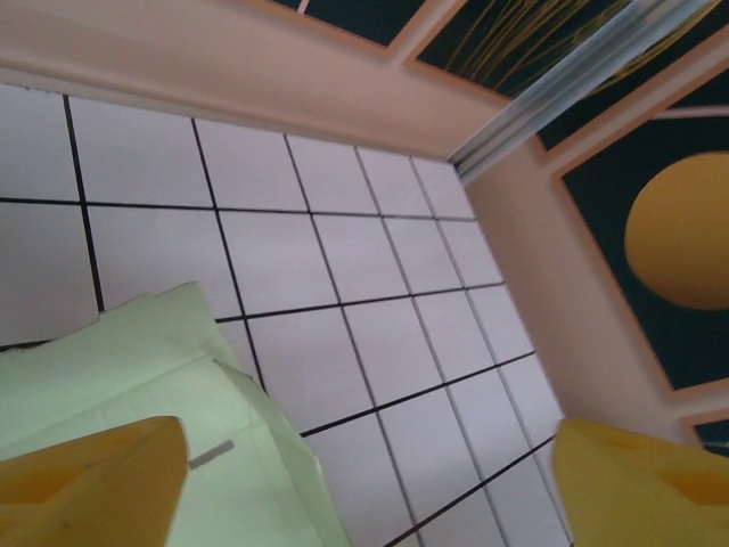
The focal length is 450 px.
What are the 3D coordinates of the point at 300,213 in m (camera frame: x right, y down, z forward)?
(-0.061, -0.062, 0.445)

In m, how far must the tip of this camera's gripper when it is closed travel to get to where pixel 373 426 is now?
0.31

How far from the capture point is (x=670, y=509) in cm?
6.0

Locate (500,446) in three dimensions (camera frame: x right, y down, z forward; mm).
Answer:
(147, 181, 477)

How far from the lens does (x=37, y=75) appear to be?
13.42 inches

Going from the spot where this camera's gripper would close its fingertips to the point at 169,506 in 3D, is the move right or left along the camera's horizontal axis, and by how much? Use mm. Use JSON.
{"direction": "left", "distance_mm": 39}

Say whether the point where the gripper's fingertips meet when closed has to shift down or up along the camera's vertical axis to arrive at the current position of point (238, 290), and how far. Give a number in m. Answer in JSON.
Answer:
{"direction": "up", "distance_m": 0.023}

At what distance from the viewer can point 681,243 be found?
1.744 feet

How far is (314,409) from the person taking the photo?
1.187 feet

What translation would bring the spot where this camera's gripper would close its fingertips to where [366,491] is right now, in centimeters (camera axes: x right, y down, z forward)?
(0.2, 13.8, 26.4)

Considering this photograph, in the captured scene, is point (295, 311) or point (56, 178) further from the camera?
point (295, 311)

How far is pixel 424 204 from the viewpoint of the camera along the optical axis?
23.08 inches

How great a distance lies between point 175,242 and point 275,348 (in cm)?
11.4

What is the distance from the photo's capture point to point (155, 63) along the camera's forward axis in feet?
1.26

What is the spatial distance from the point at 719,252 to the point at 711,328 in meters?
0.09

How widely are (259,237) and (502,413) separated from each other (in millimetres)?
327

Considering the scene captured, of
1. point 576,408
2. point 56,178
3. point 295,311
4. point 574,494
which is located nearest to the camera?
point 574,494

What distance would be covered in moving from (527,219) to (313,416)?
0.46 m

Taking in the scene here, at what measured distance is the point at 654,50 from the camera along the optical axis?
545 millimetres

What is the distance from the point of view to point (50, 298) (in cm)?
28.2

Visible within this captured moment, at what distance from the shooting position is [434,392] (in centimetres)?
45.1

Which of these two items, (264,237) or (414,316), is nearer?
(264,237)

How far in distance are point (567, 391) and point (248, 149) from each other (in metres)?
0.52

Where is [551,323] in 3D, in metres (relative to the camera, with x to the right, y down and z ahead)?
(0.271, 0.067, 0.642)

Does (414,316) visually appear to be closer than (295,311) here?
No

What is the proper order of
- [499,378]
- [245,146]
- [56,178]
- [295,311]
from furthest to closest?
[499,378]
[245,146]
[295,311]
[56,178]

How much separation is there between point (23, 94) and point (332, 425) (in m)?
0.34
